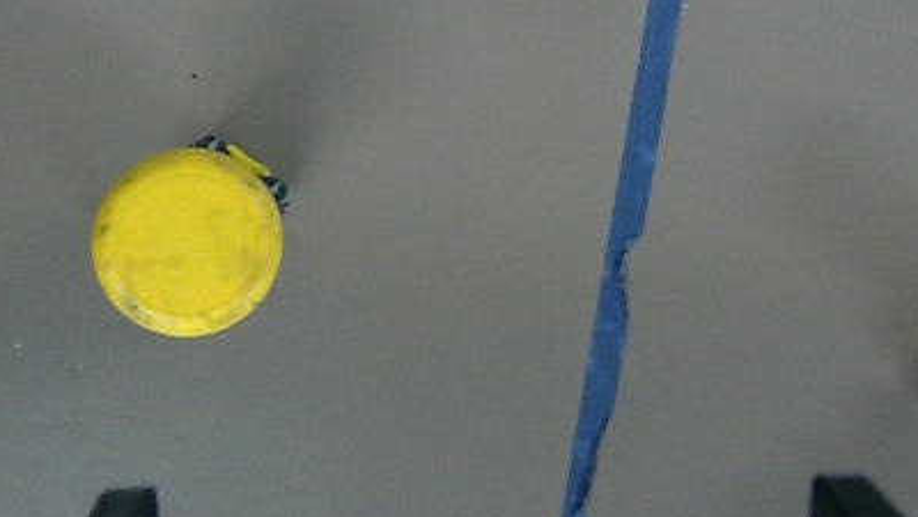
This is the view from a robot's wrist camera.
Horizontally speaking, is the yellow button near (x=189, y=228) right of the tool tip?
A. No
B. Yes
A. No
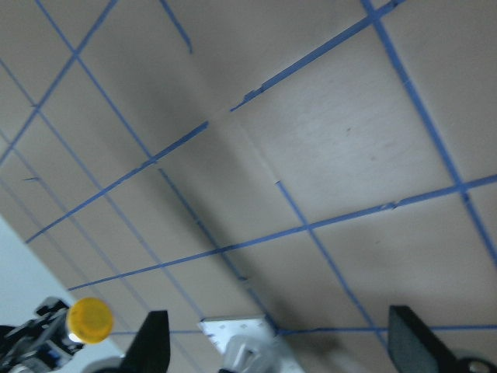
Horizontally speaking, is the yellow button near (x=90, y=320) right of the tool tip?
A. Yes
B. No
B. No
